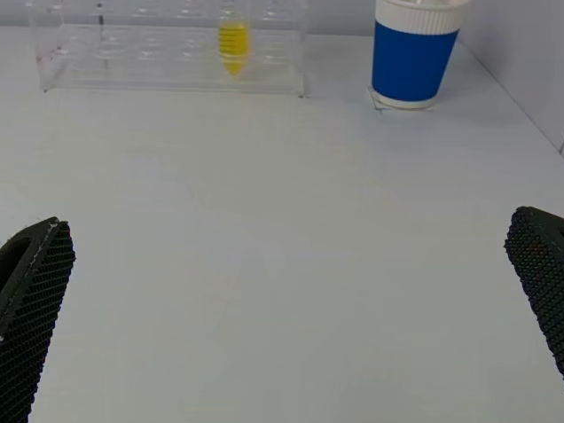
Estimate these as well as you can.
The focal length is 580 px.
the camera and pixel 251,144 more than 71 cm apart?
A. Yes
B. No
B
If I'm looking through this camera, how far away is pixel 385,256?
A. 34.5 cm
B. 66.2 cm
A
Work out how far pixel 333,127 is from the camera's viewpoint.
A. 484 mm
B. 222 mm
A
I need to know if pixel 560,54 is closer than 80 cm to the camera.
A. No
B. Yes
B
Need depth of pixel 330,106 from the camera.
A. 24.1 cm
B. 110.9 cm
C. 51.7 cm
C
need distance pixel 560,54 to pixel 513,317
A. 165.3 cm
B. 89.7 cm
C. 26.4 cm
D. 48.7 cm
C
